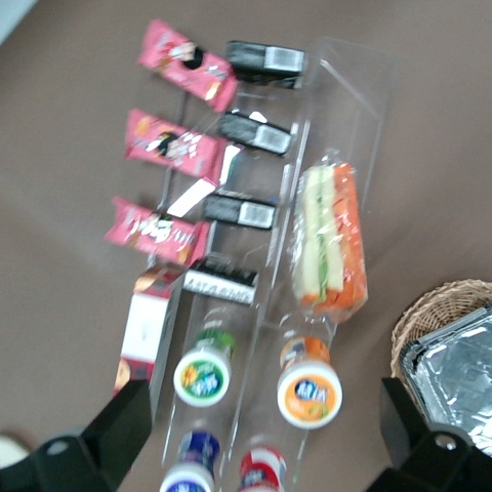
Q: In this wrist-cam shot, is the sandwich at <330, 241> on the left or the right side of the fingers?
A: Right
Q: Estimate the sideways and vertical offset of the orange-lidded cup at <310, 388> from the gripper's line of sight. Answer in m. Round it.
A: 0.02 meters right, 0.09 meters down
Q: Find the left/right offset of the green-lidded cup at <204, 375> relative to the tips of the gripper. Answer in m. Round it.
A: 0.08 meters left
Q: In gripper-forward terms, how far away is the green-lidded cup at <204, 375> from the tips? Answer in m. Round it.
A: 0.22 meters
Q: Compute the distance along the gripper's forward axis from the finger tips to the sandwich at <330, 241>. Answer in m. Round it.
A: 0.18 meters
